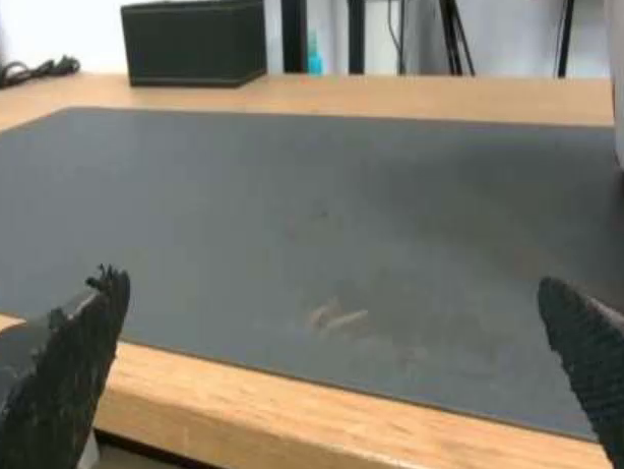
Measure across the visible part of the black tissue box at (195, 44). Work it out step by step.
Real size ≈ 22.3 cm
Edges: (126, 49), (264, 40)
Apparent size = √((264 − 126)² + (49 − 40)²) = 138 px
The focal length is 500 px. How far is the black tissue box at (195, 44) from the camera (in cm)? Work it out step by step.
Distance from the camera = focal length × real size ÷ apparent size = 500 × 22.3 ÷ 138 = 80.8 cm
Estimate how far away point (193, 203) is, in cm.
39.4
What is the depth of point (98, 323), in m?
0.111
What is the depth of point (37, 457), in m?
0.085
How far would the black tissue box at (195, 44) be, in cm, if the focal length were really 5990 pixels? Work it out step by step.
Distance from the camera = focal length × real size ÷ apparent size = 5990 × 22.3 ÷ 138 = 967.9 cm
